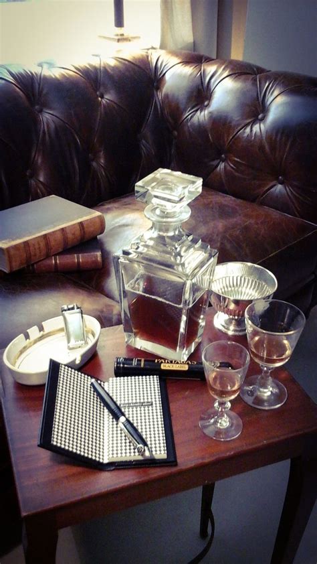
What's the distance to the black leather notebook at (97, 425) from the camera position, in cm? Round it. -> The range from the camera to the black leather notebook at (97, 425) is 89 centimetres.
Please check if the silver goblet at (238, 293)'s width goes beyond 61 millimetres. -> Yes
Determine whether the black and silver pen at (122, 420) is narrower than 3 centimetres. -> Yes
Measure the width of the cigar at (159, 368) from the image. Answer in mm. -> The breadth of the cigar at (159, 368) is about 21 millimetres.
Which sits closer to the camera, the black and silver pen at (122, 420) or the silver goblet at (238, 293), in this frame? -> In this photo, of the black and silver pen at (122, 420) and the silver goblet at (238, 293), the one closer to the camera is the black and silver pen.
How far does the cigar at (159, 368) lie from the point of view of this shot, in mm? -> In this image, the depth of the cigar at (159, 368) is roughly 952 millimetres.
